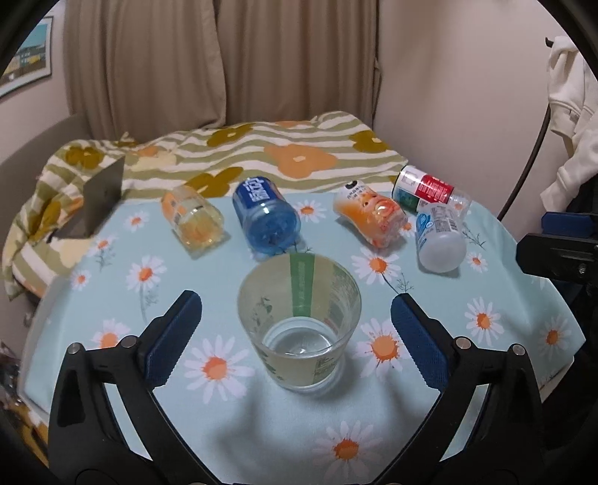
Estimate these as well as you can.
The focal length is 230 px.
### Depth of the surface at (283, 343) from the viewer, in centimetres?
18.7

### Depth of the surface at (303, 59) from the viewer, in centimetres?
117.5

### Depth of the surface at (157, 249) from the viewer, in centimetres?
27.3

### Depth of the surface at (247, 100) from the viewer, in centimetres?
131.1

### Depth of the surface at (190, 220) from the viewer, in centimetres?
24.4

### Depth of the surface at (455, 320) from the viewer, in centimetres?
19.4

